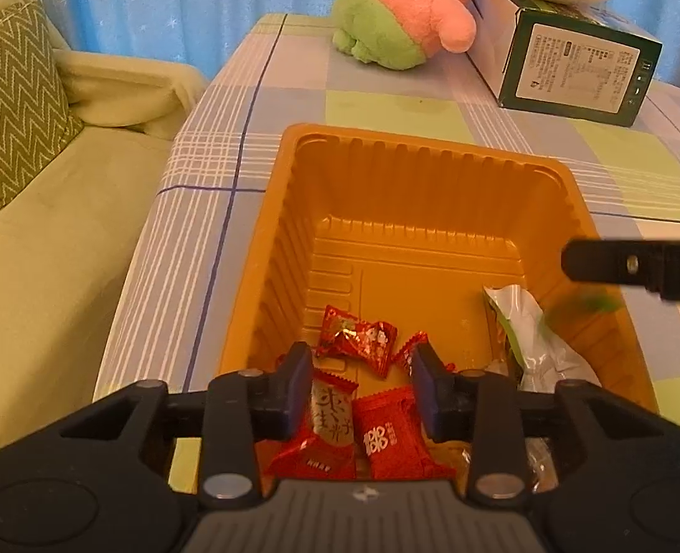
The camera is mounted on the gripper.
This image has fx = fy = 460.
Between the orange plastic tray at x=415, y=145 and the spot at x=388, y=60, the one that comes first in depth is the orange plastic tray at x=415, y=145.
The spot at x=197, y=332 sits 281 millimetres from the camera.
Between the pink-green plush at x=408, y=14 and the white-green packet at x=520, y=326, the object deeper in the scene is the pink-green plush.
